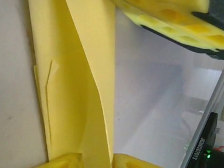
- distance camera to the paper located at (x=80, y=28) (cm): 8.5
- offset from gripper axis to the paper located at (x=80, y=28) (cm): left by 0.6; up by 5.2
